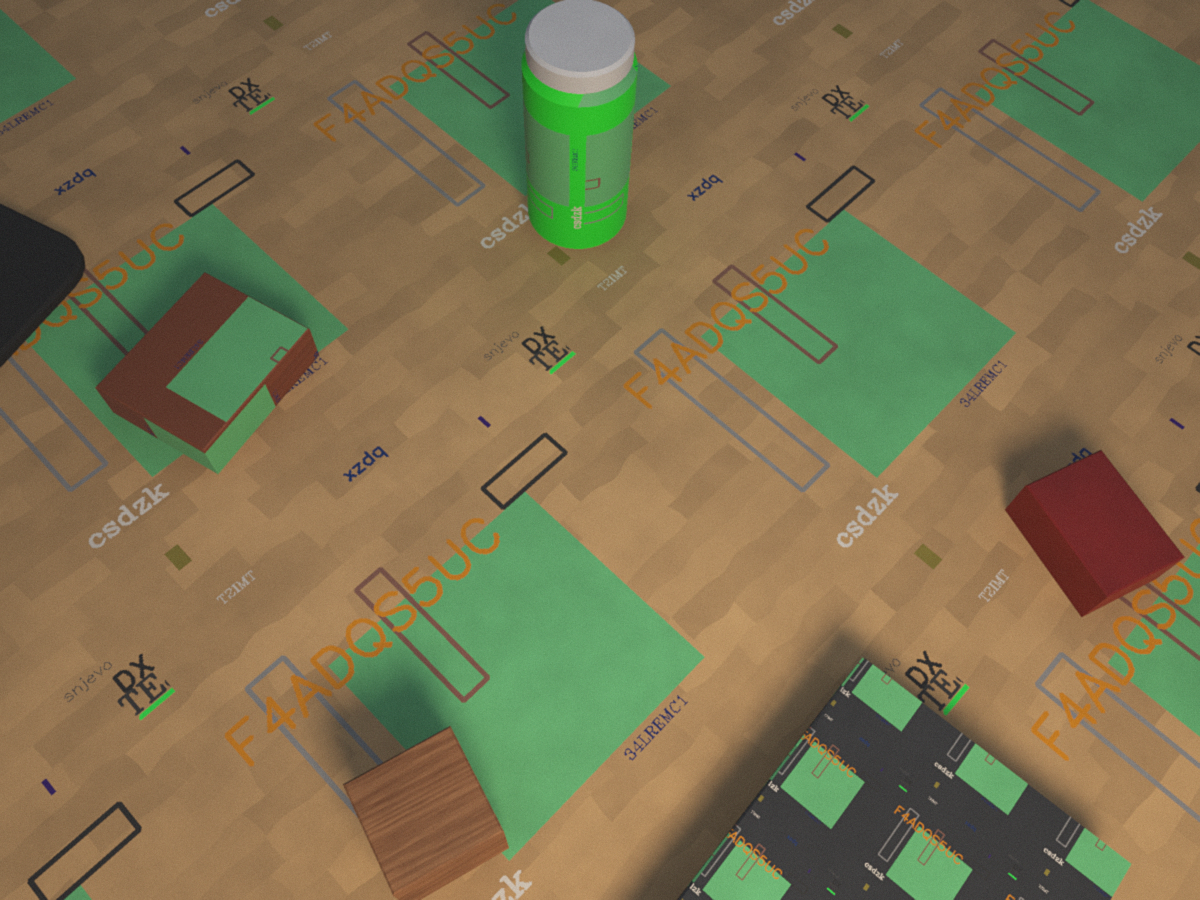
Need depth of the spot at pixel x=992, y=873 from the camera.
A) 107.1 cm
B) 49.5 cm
B) 49.5 cm

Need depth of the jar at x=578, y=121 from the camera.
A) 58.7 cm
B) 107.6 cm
A) 58.7 cm

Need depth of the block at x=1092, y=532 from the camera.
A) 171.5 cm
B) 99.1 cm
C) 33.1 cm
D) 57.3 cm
D) 57.3 cm

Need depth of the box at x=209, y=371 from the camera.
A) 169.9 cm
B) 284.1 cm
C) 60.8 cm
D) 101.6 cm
C) 60.8 cm

